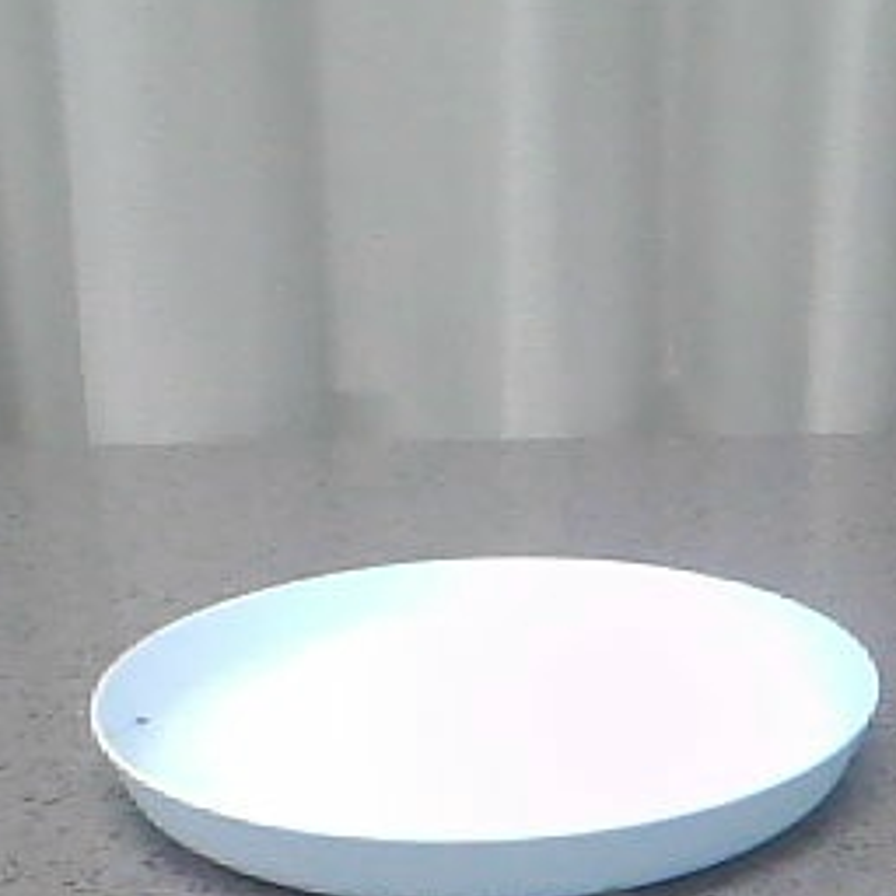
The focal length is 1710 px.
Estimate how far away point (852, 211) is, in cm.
70.9
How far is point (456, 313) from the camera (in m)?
0.739
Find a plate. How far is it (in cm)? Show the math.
Position in the image: (488, 729)
Edges: (96, 731), (862, 731)
Size in the image = 862 - 96 = 766 px
Physical size ≈ 17.5 cm
Distance from the camera = focal length × physical size / size in the image = 1710 × 17.5 / 766 = 39.1 cm
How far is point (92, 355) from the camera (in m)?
0.737
